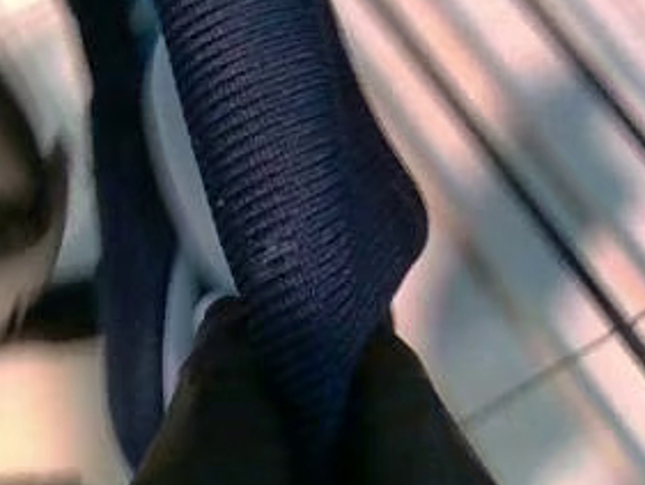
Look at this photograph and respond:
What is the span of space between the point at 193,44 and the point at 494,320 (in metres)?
0.729

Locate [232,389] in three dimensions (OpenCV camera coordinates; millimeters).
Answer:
(-7, 12, 76)

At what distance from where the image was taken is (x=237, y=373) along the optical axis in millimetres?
77

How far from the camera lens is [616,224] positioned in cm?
83.2

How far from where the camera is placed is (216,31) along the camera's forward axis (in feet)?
0.285

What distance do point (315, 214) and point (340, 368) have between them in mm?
13

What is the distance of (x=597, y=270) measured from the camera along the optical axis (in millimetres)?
817

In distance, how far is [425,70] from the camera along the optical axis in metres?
0.861

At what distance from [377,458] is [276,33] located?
0.126 ft

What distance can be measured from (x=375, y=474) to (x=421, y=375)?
1.4 centimetres

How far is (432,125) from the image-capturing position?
0.844 metres

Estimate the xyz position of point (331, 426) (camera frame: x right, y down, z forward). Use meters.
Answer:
(0.001, 0.015, 0.075)

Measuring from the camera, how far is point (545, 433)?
2.544ft

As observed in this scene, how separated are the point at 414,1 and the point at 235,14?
825mm

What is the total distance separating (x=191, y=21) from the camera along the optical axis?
0.089 m

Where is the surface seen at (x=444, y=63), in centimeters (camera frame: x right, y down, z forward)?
(10.9, -16.3, 86.3)

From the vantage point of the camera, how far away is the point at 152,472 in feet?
0.231
